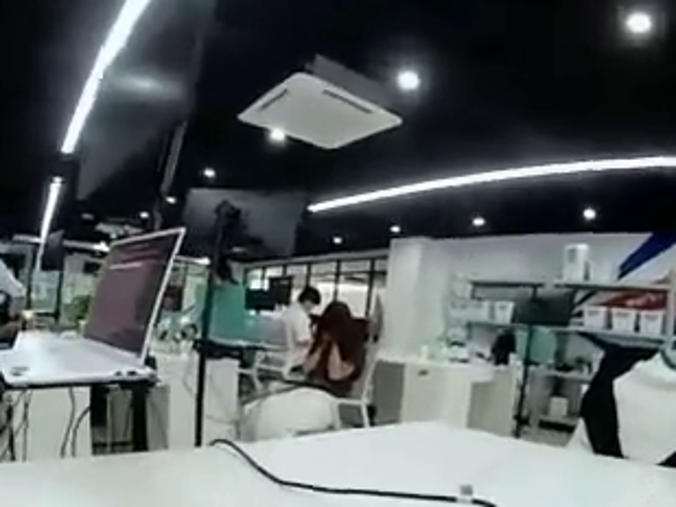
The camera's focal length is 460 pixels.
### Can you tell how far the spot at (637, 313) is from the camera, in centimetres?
413.8 centimetres

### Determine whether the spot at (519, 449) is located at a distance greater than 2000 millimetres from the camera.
No

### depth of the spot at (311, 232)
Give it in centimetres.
628.6 centimetres

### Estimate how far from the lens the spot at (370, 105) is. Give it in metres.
3.184 metres

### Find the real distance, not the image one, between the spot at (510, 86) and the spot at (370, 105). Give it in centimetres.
103.6 centimetres

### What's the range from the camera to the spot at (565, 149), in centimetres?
385.3 centimetres

